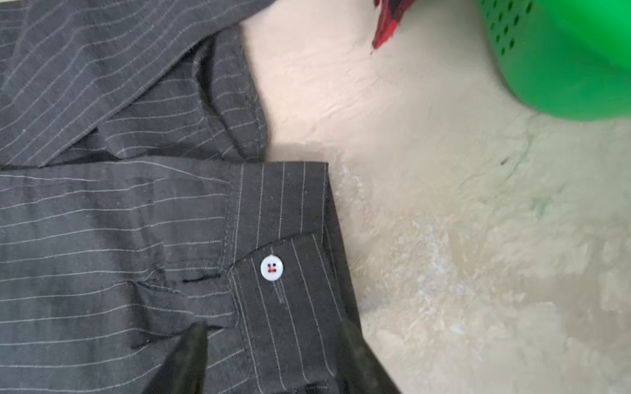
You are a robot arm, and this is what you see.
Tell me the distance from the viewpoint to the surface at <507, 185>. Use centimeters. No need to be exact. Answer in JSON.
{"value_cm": 18}
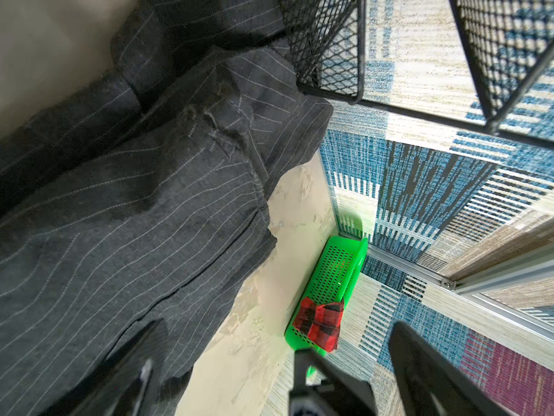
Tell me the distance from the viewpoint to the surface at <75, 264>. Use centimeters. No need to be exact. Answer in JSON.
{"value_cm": 11}
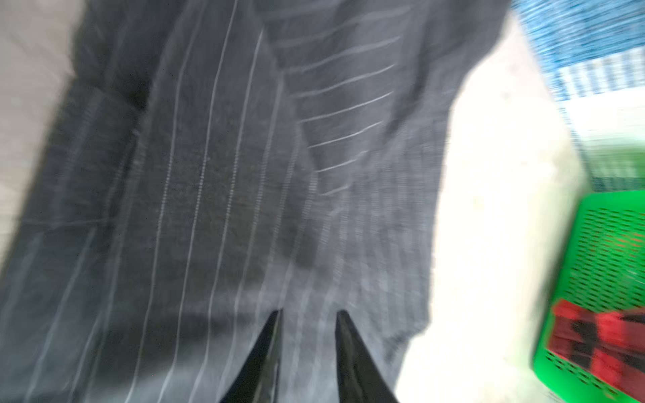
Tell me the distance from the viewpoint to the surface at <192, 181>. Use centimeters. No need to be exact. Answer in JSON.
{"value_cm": 10}
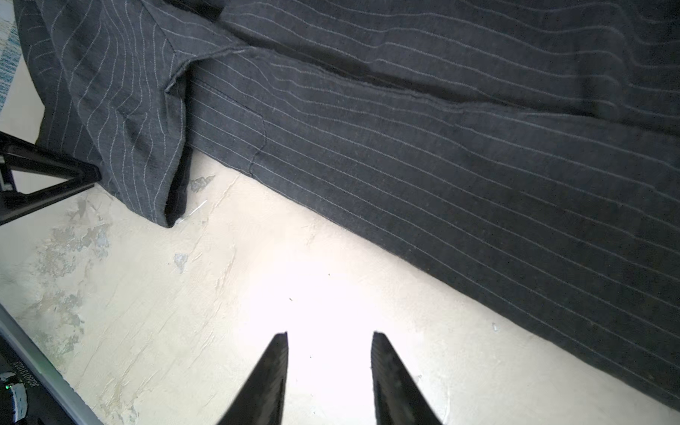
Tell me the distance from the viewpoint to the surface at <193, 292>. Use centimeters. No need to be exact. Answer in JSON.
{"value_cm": 23}
